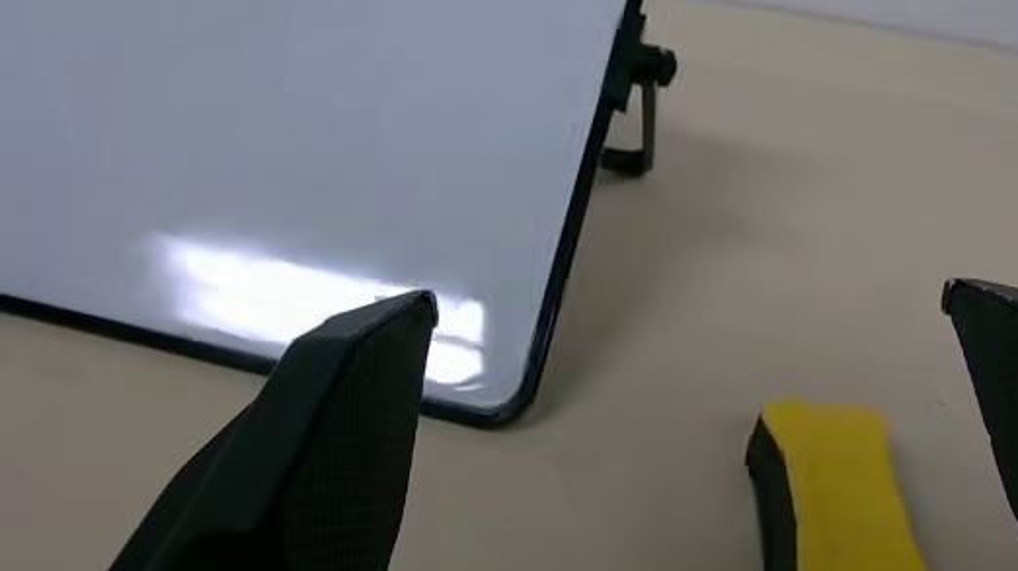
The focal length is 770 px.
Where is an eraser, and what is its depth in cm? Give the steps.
Position in the image: (843, 558)
Edge pixels: (763, 547), (911, 533)
Apparent size = sqrt((911 - 763)^2 + (547 - 533)^2) = 149 px
Real size: about 3.7 cm
Distance from the camera = focal length * real size / apparent size = 770 * 3.7 / 149 = 19.1 cm
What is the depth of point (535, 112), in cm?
25.3
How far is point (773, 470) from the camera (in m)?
0.210
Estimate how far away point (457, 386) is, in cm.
22.4
